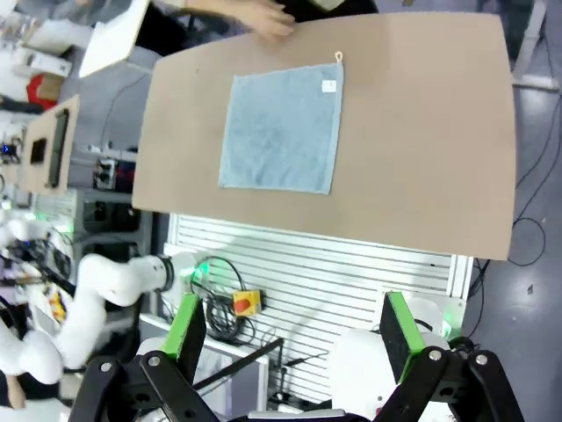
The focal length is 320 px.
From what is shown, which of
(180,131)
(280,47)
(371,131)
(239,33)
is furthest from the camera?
(239,33)

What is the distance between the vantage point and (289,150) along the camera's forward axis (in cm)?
80.7

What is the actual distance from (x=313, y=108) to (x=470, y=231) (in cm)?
47.8

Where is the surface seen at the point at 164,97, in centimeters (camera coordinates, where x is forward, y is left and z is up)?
(105.5, 43.0, 43.4)

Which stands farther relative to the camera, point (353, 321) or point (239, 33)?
point (239, 33)

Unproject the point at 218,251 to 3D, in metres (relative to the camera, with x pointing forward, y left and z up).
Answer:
(1.081, 0.222, -0.119)

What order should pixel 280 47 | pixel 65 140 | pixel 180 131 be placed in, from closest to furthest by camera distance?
pixel 280 47, pixel 180 131, pixel 65 140

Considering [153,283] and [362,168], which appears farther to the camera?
[153,283]

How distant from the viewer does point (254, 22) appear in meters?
0.777

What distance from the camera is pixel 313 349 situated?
90.1 centimetres

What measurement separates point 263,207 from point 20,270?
2.400 m

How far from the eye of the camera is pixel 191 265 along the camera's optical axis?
3.544 feet

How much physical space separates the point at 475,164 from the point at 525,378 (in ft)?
4.421

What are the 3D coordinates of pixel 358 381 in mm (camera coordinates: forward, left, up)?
(413, -111, -240)

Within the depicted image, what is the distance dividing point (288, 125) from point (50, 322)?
2198 millimetres

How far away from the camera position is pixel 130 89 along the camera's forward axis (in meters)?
2.682

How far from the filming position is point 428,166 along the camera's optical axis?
645mm

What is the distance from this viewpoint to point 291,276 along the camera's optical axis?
0.945 m

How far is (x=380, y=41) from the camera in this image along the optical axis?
2.289ft

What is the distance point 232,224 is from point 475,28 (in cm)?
93.4

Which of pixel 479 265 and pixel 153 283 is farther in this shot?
pixel 479 265

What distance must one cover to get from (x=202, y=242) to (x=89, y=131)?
287.8 cm

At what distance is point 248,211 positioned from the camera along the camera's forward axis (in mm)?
861
